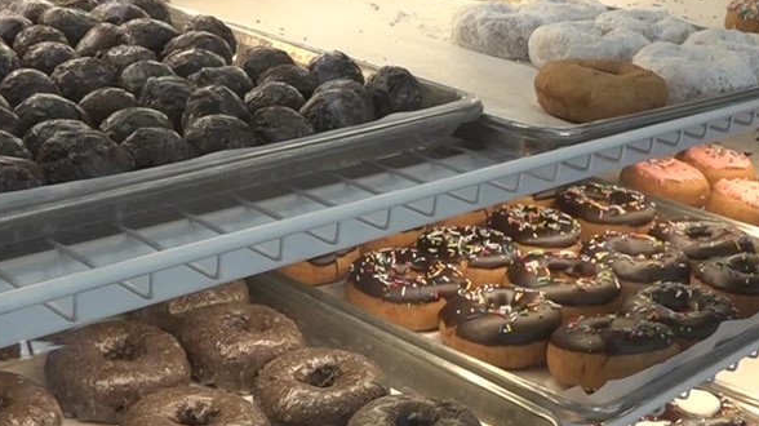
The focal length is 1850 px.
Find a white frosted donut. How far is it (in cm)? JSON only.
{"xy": [697, 70], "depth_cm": 138.2}
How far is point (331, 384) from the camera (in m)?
1.32
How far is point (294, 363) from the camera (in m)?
1.33
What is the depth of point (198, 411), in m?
1.25
